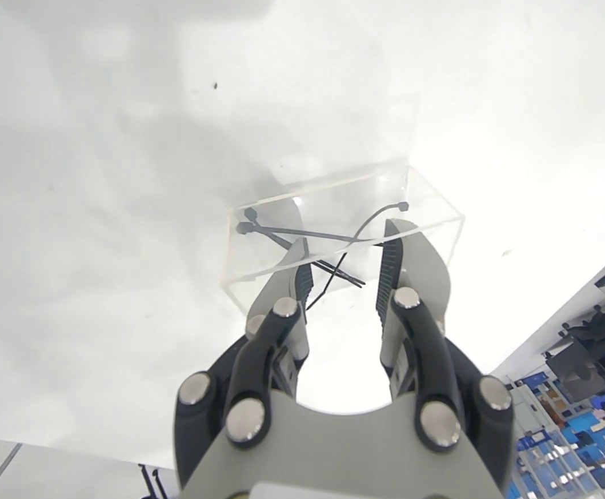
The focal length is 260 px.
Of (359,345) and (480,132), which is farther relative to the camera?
(359,345)

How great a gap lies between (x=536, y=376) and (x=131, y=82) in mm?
5849

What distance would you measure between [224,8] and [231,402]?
0.346 ft

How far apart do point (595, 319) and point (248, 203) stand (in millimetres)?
4039

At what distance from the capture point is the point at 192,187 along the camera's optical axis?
0.111 meters

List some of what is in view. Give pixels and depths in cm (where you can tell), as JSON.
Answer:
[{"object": "white table", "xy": [100, 187], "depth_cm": 10.7}, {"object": "small clear box", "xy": [431, 208]}]

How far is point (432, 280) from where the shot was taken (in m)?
0.090

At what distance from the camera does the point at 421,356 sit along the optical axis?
0.218ft

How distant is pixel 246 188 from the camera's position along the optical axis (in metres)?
0.115

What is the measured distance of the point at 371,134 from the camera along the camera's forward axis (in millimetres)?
105

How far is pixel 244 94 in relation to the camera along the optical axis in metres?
0.090

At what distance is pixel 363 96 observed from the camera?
0.094m

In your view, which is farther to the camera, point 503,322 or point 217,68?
point 503,322

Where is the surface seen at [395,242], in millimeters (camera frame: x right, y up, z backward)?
(41, 3, -104)

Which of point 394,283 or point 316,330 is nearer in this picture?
point 394,283

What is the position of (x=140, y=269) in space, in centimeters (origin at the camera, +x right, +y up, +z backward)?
(-7.5, -0.9, -13.7)

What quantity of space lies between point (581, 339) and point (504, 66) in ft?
13.144

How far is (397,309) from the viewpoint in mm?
80
